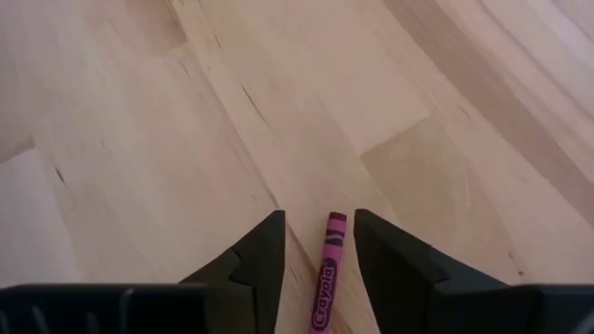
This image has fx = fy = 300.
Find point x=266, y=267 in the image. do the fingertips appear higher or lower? Higher.
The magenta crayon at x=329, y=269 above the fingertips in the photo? No.
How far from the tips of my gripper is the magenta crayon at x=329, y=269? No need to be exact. 0.03 m.
